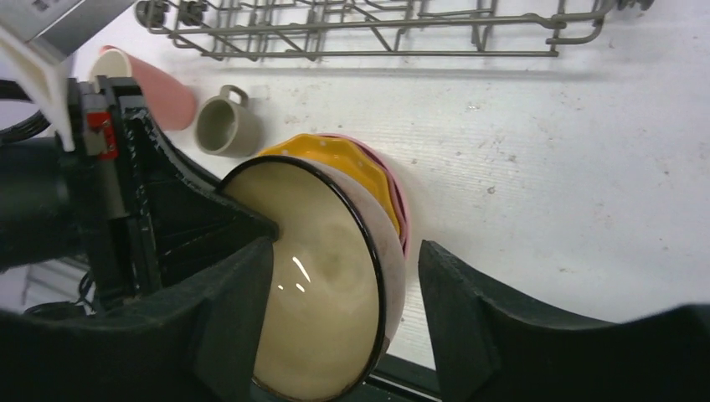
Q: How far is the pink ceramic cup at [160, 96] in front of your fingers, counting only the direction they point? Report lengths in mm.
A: ~298 millimetres
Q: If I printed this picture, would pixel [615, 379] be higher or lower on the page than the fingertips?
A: lower
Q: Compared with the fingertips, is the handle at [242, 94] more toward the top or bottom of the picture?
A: top
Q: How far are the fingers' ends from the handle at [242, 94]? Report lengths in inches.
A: ~13.7 inches
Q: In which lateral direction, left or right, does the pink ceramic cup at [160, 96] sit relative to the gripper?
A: left
